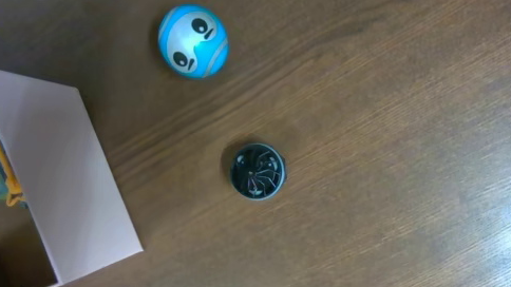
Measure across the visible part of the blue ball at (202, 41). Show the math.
Physical size ≈ 5.7 cm
Opposite edges: (158, 41), (227, 41)
Size in the image = 227 − 158 = 69 px
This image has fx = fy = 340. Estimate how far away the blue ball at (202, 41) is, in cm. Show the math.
Distance from the camera = focal length × physical size / size in the image = 340 × 5.7 / 69 = 28.1 cm
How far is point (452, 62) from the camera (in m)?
0.301
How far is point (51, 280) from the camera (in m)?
0.396
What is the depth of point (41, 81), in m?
0.323
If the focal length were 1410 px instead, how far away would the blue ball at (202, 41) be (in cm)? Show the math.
Distance from the camera = focal length × physical size / size in the image = 1410 × 5.7 / 69 = 116.5 cm
